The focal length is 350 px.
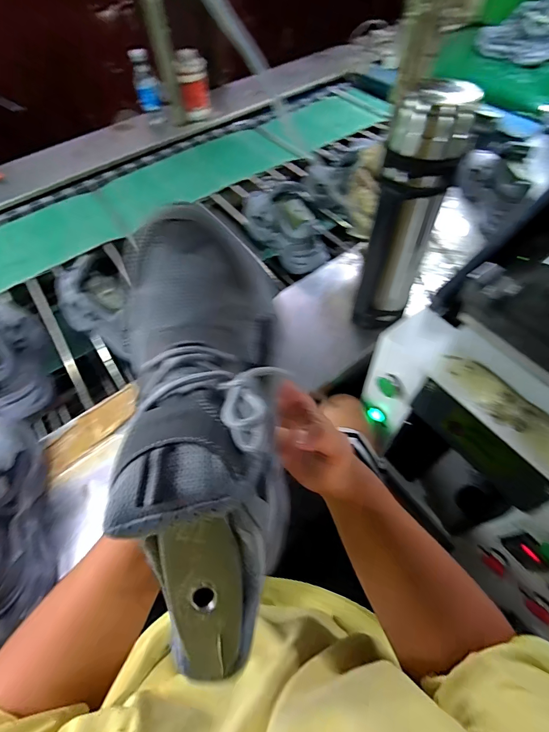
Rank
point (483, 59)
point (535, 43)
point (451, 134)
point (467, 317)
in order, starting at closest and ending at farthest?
point (451, 134), point (467, 317), point (535, 43), point (483, 59)

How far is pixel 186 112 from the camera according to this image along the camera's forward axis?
1167 millimetres

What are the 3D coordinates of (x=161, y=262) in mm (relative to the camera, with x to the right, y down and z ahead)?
(-72, -68, 227)

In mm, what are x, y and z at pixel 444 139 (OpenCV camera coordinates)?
(221, -294, 434)

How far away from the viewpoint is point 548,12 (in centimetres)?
127.6

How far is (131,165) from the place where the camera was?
1.16 meters

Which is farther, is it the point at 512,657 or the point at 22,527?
the point at 22,527

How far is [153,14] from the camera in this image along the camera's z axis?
95.7cm

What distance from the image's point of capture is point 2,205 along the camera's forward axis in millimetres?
1047

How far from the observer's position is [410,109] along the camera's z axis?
1.391 feet

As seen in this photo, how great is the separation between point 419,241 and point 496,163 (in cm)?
51.4

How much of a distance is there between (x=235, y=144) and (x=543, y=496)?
4.152ft

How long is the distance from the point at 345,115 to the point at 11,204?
1.17 metres

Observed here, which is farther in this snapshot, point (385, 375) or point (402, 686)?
point (385, 375)

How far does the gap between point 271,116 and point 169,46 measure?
40.4cm

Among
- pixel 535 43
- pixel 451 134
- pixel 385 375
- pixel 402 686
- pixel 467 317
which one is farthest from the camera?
pixel 535 43

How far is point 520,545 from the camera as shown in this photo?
532 mm

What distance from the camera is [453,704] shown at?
0.860ft

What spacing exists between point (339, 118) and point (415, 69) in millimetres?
908

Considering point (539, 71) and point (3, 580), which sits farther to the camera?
point (539, 71)

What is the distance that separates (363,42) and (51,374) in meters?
1.93

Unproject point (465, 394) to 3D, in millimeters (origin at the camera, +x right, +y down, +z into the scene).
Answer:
(265, 37, 483)

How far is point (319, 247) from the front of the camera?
812mm
